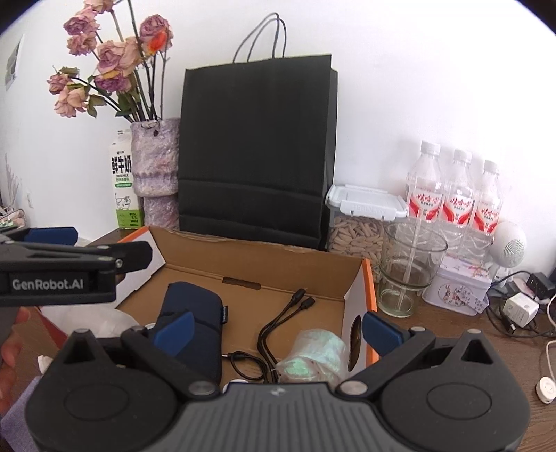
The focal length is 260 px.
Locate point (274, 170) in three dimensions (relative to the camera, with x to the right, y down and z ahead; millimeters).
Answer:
(-8, -115, 359)

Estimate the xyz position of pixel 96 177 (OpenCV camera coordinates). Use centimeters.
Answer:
(-58.6, -23.8, 65.2)

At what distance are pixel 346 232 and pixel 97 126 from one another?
76.8 cm

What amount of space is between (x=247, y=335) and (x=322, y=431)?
0.251 m

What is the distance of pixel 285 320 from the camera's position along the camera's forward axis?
0.997 ft

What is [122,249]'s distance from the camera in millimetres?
133

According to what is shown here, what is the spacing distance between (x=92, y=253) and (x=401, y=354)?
0.140m

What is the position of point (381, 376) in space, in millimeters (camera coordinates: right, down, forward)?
(28, 34, 60)

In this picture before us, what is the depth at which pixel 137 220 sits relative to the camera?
1.730ft

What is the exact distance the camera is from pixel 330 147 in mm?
360

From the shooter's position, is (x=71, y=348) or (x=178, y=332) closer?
(x=71, y=348)

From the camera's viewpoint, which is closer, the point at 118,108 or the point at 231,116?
the point at 231,116

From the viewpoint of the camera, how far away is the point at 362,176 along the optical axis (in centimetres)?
42.7

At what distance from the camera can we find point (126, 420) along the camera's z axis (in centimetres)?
3.9

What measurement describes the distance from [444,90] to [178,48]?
54.2cm

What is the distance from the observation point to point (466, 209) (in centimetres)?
33.5

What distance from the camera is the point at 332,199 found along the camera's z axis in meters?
0.348

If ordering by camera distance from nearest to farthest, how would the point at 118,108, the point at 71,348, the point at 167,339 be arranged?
the point at 71,348 → the point at 167,339 → the point at 118,108

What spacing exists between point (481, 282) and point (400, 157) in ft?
0.799

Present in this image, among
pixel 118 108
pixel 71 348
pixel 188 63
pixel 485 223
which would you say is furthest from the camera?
pixel 188 63

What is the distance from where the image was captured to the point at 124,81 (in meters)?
0.296

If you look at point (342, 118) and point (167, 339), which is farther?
point (342, 118)

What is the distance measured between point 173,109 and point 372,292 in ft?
1.763
